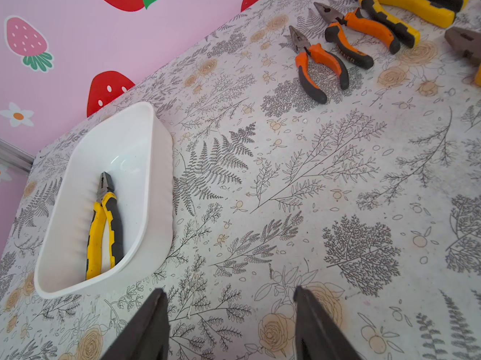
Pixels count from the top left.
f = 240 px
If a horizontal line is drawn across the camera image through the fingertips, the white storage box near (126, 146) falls above it.
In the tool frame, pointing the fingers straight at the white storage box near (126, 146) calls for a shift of 18.9 centimetres to the left and 8.1 centimetres down.
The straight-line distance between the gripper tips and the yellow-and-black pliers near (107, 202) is 32.1 centimetres.
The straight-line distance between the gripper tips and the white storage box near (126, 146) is 37.9 centimetres.
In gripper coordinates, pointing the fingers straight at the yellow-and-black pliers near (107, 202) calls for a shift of 19.0 centimetres to the left and 12.3 centimetres down.
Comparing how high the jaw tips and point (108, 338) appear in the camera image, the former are higher.
